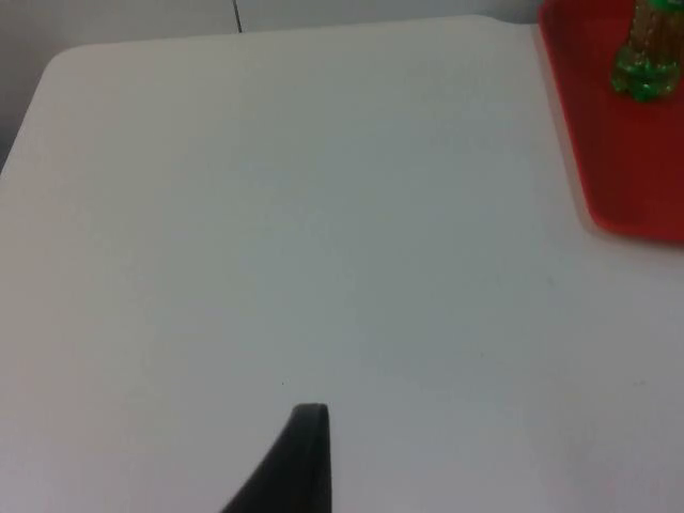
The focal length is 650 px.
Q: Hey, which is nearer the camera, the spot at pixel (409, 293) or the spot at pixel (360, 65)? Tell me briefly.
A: The spot at pixel (409, 293) is closest.
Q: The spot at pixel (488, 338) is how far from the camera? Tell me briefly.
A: It's 18.2 inches away.
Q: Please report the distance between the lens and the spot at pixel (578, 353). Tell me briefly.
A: It's 17.8 inches away.
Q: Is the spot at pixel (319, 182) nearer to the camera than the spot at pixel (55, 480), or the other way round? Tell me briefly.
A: The spot at pixel (55, 480) is nearer.
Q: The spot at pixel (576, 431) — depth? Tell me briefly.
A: Depth: 16.3 inches.
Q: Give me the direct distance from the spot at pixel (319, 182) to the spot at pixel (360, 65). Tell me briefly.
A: approx 7.1 inches
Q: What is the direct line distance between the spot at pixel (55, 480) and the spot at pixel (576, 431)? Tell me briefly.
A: roughly 12.9 inches
